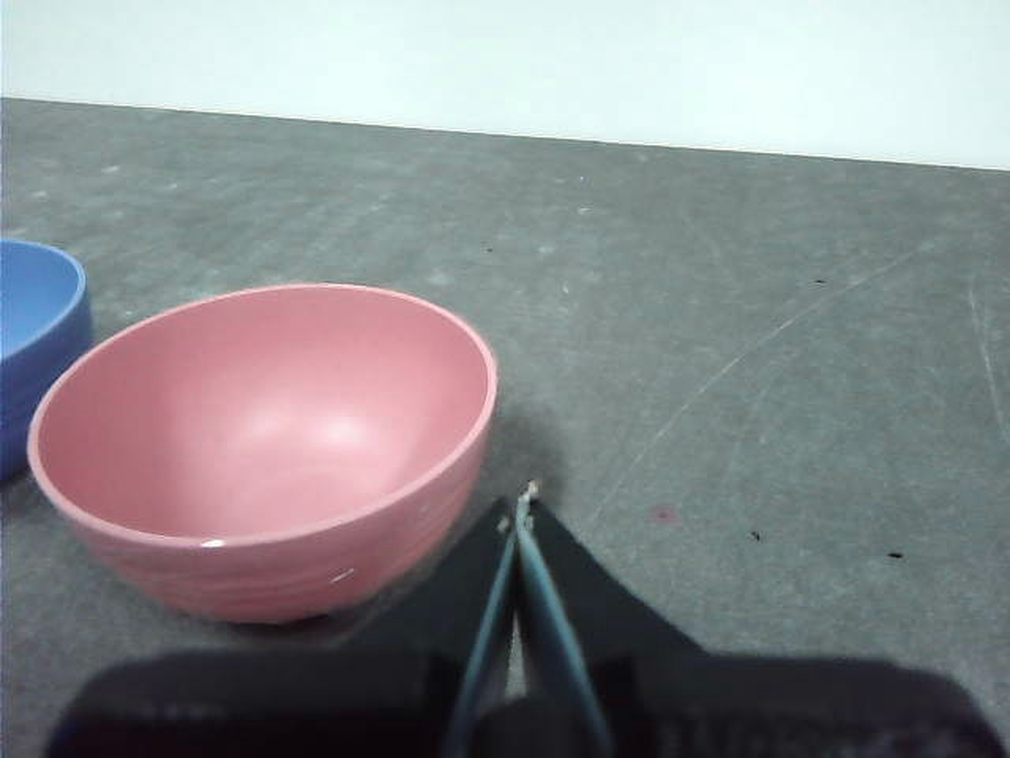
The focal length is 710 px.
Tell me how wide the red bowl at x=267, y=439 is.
Something like 13.7 centimetres.
